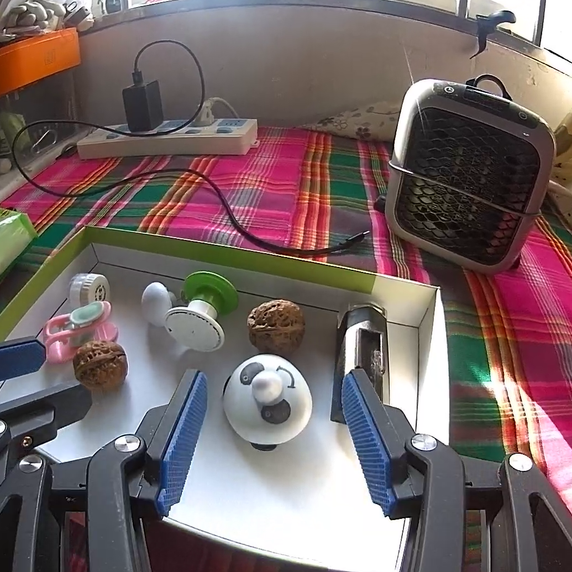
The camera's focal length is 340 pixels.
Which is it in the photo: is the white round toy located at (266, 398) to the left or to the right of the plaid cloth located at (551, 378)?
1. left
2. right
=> 1.
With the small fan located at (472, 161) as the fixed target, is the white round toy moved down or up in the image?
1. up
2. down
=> 1.
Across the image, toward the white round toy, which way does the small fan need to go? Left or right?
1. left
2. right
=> 1.
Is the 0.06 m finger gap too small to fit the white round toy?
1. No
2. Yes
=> 1.
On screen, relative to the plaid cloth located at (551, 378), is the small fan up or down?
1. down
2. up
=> 2.
